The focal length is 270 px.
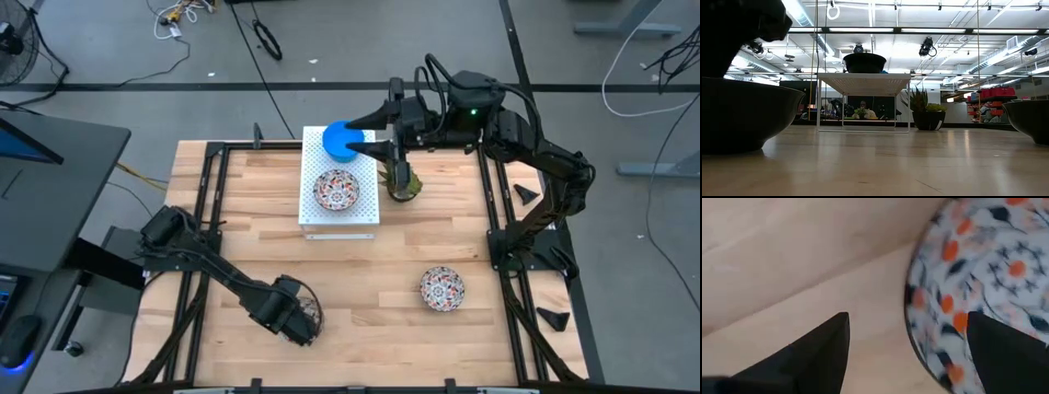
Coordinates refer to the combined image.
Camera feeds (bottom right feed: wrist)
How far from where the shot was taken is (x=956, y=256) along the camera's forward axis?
0.446 feet

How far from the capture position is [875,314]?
175 millimetres

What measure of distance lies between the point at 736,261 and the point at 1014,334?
166 millimetres

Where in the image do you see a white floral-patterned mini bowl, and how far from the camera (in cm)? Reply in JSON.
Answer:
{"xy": [1040, 261], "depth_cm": 13.9}

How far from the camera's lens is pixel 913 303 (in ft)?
0.368

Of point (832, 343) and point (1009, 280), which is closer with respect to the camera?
point (832, 343)

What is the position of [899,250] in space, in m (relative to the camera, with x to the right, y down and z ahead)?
(0.014, -0.027, 0.156)

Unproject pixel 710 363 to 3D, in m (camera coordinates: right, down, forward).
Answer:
(-0.126, 0.051, 0.211)

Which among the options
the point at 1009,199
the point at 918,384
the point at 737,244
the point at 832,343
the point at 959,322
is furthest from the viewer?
the point at 918,384

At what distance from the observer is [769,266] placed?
172mm

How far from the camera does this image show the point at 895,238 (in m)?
0.154

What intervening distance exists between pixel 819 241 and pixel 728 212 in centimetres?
5.8

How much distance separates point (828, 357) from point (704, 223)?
142mm

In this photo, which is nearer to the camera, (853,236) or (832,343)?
(832,343)

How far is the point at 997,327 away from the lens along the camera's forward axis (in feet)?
0.288

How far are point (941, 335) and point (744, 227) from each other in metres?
0.133

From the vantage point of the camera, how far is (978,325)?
0.314ft

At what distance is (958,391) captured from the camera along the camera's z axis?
4.86 inches
